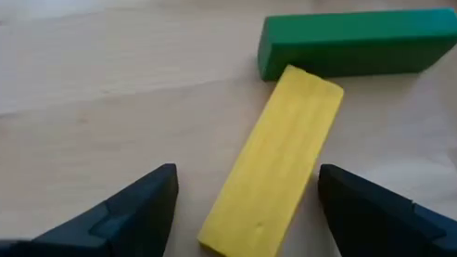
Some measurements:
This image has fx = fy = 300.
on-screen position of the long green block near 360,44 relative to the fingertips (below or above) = Above.
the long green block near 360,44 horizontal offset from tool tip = Right 4 cm.
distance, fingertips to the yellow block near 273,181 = 1 cm.
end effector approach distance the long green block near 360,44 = 2 cm.
